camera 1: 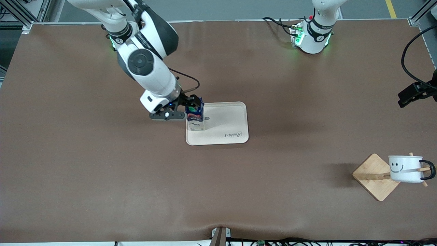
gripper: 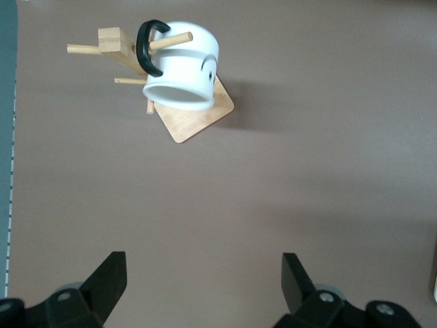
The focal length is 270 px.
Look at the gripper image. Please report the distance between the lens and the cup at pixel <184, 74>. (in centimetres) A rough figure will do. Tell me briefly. Maybe 31 centimetres.
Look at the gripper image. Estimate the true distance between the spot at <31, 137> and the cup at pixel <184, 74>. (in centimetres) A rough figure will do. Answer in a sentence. It's about 58 centimetres.
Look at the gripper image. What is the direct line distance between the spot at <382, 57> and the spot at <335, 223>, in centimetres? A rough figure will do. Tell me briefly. Approximately 37 centimetres.
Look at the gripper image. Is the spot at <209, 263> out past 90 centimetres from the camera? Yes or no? no
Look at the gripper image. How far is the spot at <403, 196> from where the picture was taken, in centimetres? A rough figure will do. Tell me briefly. Around 57 centimetres.
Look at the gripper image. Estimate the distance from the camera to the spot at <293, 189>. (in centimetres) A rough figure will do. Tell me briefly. 60 centimetres, roughly.
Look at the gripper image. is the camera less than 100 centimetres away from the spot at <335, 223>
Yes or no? yes
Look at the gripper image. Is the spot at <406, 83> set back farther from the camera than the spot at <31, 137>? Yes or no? no
